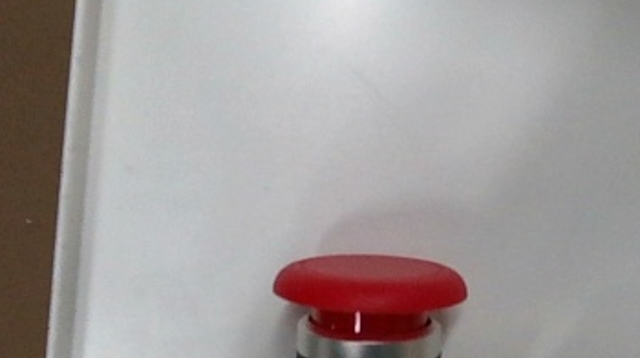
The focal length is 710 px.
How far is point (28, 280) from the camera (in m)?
0.271
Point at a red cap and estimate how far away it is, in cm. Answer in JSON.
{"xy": [364, 294], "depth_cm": 13.2}
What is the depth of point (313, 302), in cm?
13.4
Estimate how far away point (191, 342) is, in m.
0.163
